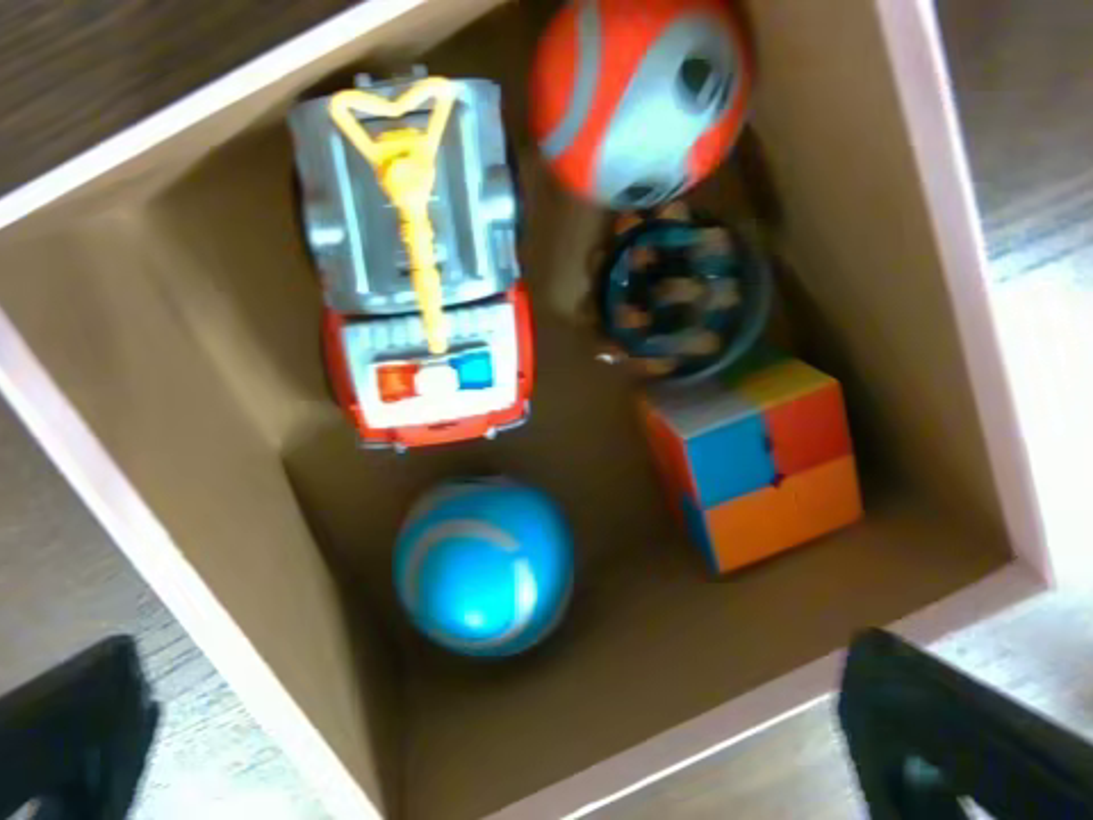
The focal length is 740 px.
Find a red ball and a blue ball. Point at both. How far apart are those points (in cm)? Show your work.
Red ball: pixel (640, 69), depth ≈ 17.7 cm
Blue ball: pixel (483, 554), depth ≈ 22.5 cm
Difference across the image ≈ 13.2 cm
Depth difference = 22.5 − 17.7 = 4.8 cm
Straight-line distance = √(difference across the image² + depth difference²) = √(13.2² + 4.8²) = 14.0 cm
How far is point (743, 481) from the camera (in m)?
0.22
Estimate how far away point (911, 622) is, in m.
0.19
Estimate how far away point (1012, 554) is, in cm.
18.9
